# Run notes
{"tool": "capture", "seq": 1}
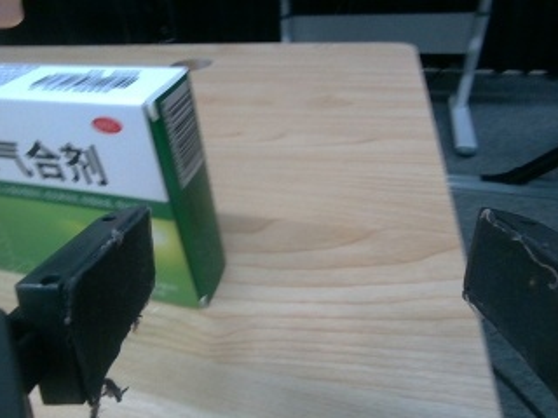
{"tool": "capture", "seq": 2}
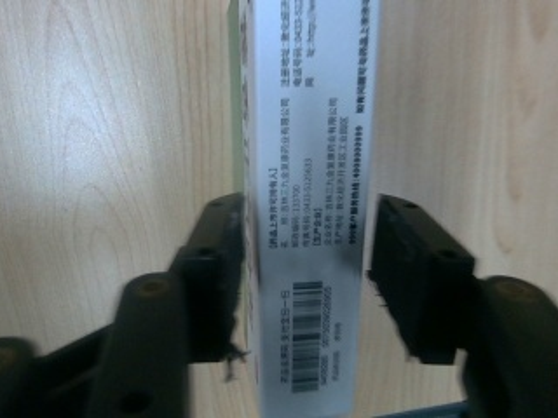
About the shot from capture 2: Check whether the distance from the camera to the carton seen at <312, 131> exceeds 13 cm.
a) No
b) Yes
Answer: a
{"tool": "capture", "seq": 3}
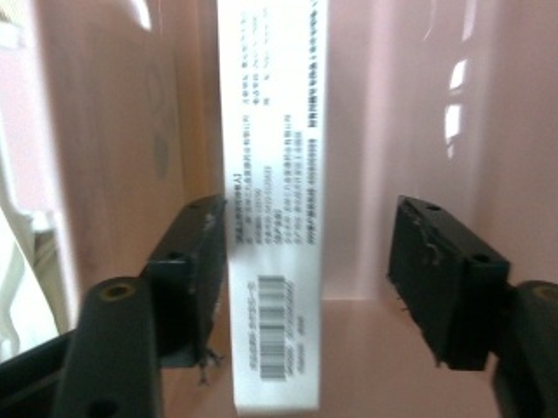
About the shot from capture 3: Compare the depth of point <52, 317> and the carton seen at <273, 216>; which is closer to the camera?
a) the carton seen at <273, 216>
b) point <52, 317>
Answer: a
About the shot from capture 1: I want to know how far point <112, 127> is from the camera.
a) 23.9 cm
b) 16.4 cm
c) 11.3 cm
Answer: c
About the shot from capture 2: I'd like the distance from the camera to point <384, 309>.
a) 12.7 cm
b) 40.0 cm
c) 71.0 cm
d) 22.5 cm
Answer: d
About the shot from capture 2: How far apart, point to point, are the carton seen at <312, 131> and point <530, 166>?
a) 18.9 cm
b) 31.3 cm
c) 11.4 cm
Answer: a
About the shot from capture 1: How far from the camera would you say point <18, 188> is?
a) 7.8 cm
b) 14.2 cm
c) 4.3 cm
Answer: b
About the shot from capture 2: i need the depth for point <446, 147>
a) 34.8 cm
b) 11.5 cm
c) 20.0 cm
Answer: c
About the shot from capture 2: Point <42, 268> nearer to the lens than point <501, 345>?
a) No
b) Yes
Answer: a
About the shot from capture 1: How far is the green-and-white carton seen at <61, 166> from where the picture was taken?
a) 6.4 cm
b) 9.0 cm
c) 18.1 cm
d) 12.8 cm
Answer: d
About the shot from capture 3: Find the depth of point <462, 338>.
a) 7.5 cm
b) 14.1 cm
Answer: a
